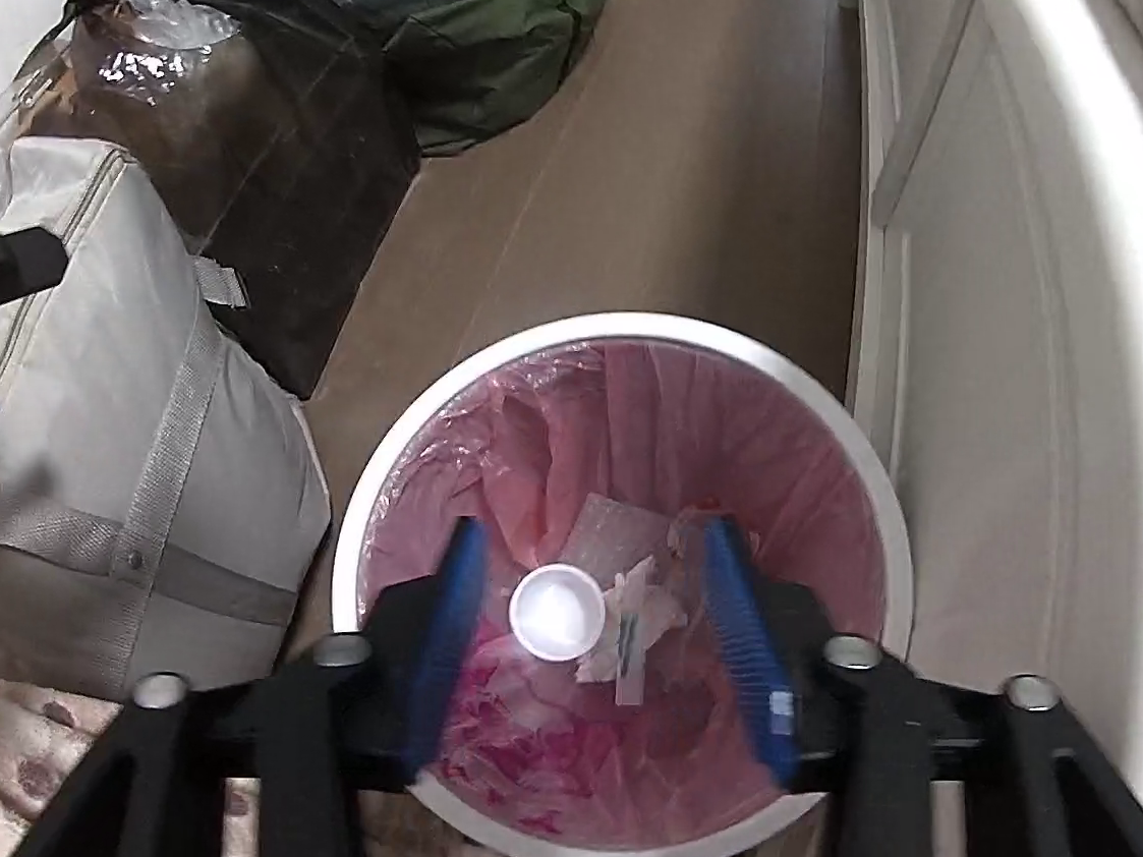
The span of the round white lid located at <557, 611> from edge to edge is 7 cm.
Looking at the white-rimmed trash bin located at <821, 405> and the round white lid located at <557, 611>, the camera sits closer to the white-rimmed trash bin.
